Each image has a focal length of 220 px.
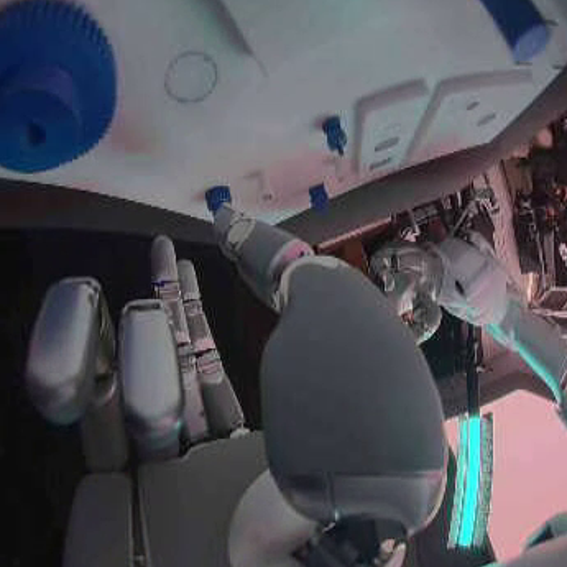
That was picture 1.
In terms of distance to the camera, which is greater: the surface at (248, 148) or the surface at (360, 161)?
the surface at (360, 161)
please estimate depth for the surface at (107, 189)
11.2 cm
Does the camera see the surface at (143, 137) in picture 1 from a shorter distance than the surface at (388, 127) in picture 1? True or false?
true
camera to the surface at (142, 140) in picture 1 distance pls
9.5 cm
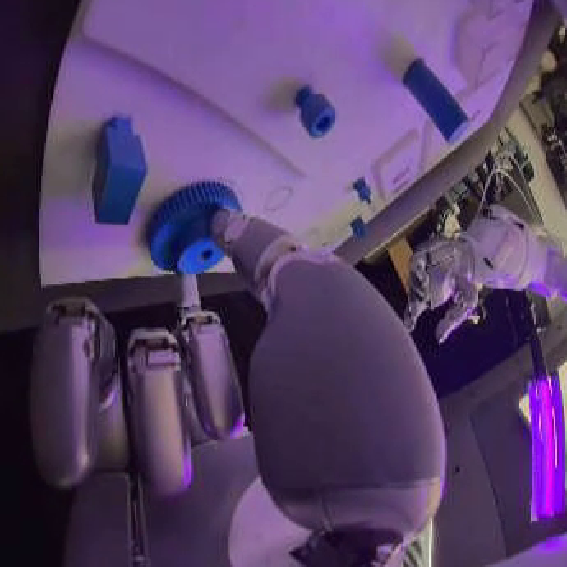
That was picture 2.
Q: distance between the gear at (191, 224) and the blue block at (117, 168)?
6.7 cm
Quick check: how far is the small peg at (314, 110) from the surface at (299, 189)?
9.3 cm
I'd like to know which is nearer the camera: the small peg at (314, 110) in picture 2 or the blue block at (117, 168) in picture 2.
the blue block
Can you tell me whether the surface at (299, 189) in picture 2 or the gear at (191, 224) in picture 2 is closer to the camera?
the gear at (191, 224) in picture 2
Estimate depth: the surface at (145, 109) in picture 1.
8.0 cm
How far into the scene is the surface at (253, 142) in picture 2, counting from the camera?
10.7 cm
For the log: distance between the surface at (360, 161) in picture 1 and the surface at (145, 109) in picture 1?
19.3 cm
